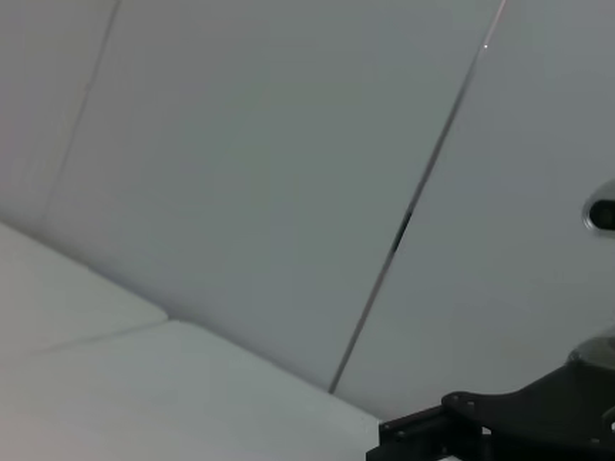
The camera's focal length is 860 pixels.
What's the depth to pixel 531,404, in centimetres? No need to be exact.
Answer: 42 cm
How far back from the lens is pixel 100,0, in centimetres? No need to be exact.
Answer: 93 cm
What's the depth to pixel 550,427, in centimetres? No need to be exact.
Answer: 39 cm
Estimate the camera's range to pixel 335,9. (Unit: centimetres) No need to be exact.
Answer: 85 cm
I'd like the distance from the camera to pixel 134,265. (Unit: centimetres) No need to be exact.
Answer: 93 cm
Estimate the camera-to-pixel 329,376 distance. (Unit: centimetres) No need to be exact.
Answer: 88 cm
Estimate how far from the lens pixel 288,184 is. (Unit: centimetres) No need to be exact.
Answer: 88 cm
